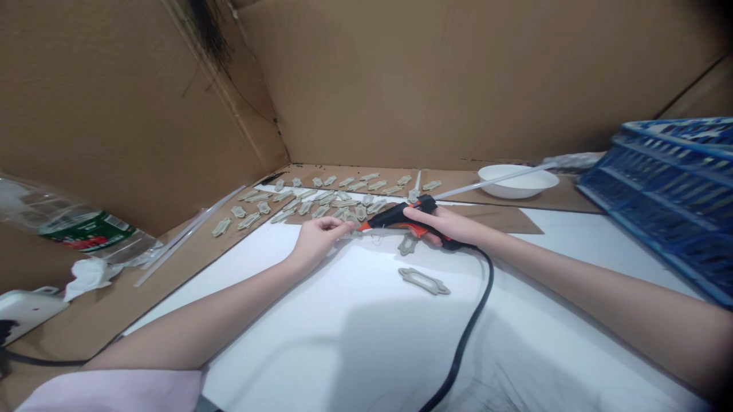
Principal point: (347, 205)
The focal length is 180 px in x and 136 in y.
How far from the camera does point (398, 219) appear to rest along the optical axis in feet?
0.86

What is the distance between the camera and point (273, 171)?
0.59 m

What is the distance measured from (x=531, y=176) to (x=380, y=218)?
30.0cm

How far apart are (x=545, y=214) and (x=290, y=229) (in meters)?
0.45

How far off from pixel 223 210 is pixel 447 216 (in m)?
0.45

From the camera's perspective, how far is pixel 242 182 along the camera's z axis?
19.82 inches

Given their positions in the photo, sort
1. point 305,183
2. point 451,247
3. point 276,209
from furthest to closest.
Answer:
1. point 305,183
2. point 276,209
3. point 451,247

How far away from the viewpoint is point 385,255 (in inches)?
10.73

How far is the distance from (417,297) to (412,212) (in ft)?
0.45

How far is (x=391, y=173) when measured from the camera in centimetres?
49.7

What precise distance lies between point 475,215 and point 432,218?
0.16 metres

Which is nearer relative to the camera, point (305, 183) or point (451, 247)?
point (451, 247)

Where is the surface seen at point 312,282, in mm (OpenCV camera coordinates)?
(-48, 139, 245)

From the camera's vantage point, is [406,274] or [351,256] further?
[351,256]

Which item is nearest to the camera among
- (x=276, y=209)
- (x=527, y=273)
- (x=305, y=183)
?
(x=527, y=273)

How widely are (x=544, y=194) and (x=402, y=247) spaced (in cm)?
32.9

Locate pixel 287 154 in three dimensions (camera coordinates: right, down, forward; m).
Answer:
(-0.211, -0.236, 0.635)

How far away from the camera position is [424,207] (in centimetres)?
24.7

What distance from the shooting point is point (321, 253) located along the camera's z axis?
0.798ft

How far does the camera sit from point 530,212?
0.32 metres

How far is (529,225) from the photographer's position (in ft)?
0.97

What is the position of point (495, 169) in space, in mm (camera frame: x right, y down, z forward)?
(290, -94, 356)

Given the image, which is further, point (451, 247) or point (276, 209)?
point (276, 209)
